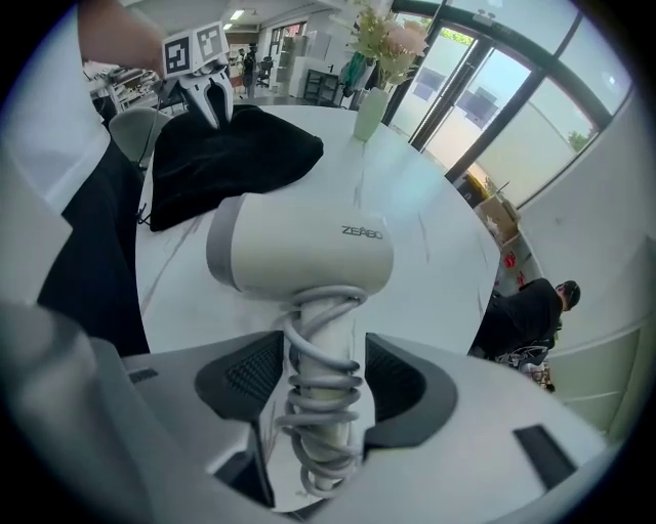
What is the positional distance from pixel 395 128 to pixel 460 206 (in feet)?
10.14

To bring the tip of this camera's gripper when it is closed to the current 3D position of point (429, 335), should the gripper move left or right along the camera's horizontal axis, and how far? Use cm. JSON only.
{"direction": "right", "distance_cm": 13.4}

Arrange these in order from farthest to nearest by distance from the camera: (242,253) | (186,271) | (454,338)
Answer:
(454,338)
(186,271)
(242,253)

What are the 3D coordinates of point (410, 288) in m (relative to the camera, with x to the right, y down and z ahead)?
(0.106, 0.039, 0.176)

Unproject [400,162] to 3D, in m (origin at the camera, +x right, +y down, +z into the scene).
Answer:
(0.188, -0.238, 0.332)

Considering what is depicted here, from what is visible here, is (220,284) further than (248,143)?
No

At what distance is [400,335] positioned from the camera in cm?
14.8

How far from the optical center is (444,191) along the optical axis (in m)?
0.34

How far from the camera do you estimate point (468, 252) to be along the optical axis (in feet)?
0.83

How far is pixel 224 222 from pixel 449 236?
34.4 centimetres

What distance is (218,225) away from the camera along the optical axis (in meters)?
0.09

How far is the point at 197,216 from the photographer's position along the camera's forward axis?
144 millimetres

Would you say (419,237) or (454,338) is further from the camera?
(419,237)

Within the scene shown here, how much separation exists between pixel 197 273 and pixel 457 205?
21.48 inches

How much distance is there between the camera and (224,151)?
17.5 cm

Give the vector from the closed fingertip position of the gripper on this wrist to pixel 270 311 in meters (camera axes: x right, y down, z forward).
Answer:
(-0.041, -0.005, 0.022)

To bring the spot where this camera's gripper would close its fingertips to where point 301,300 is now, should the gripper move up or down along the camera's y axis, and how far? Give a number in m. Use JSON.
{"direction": "up", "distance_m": 0.026}

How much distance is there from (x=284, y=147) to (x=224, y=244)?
6.83 inches

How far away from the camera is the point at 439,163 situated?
76.89 inches

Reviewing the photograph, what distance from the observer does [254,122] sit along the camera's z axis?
0.635 ft

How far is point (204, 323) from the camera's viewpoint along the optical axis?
108 mm

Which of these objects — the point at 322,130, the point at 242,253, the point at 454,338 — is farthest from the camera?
the point at 322,130

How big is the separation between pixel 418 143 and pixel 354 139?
280.0 centimetres

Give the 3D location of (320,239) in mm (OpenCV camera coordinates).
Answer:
(-3, -9, 87)

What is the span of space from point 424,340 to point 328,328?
14.6 cm

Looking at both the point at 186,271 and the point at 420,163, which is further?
the point at 420,163

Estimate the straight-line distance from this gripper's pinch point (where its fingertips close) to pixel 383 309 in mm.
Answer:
85
